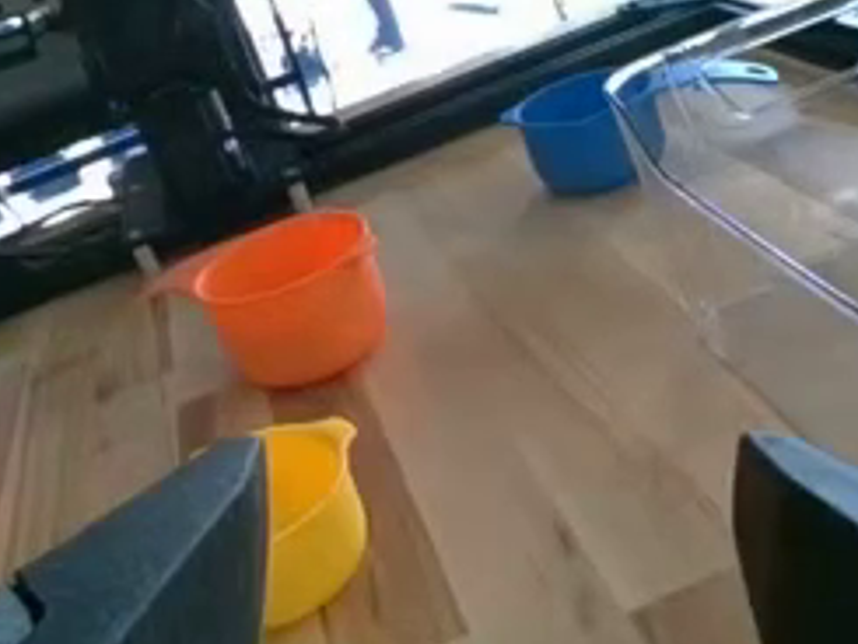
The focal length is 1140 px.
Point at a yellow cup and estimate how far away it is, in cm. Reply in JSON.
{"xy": [320, 523], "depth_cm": 36.7}
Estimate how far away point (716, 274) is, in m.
0.49
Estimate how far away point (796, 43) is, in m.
0.70
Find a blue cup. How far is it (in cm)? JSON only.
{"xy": [569, 124], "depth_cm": 59.1}
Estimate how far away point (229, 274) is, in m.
0.54
